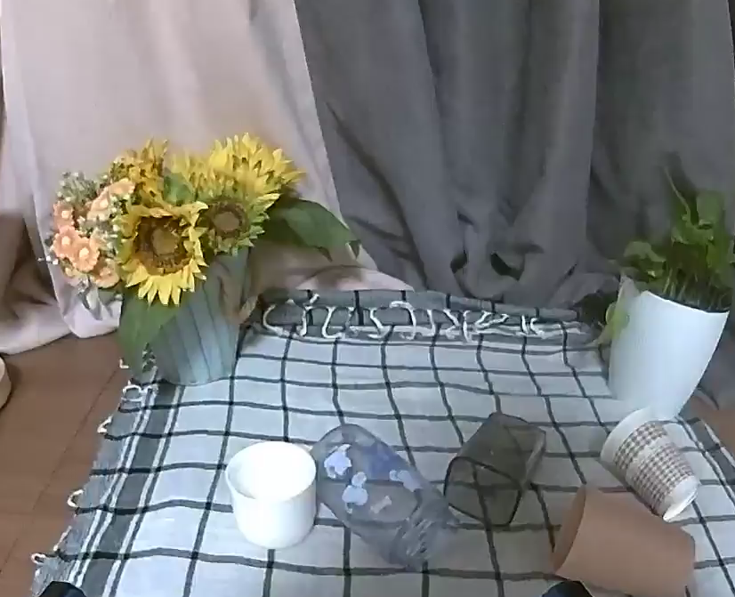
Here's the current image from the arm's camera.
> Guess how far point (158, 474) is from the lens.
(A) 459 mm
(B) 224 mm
A
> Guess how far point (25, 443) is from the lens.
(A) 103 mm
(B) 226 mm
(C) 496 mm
C
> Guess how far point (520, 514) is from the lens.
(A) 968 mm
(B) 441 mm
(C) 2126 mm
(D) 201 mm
B
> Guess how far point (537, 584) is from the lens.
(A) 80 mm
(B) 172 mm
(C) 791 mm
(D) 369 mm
D
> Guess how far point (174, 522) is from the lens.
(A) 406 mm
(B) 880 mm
A
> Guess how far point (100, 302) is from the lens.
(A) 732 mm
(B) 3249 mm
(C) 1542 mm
A
